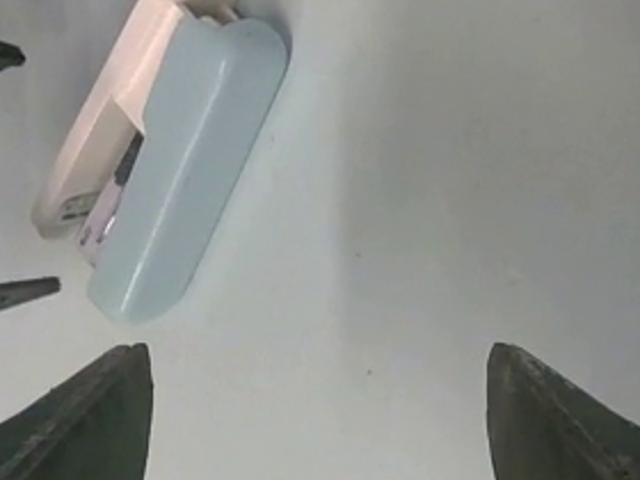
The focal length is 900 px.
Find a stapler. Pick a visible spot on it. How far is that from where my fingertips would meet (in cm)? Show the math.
Where the fingertips would meet: pixel (316, 363), depth ≈ 14.9 cm
Stapler: pixel (154, 154), depth ≈ 25.3 cm
Ahead = object depth - fingertip depth = 25.3 - 14.9 = 10.4 cm
Right of the fingertips ≈ -4.7 cm
Down from the fingertips ≈ -4.7 cm
Straight-line distance = √(ahead² + right² + down²) = √(10.4² + (-4.7)² + (-4.7)²) = 12.3 cm
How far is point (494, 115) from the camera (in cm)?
21.6
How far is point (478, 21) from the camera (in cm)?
21.4
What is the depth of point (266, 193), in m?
0.264
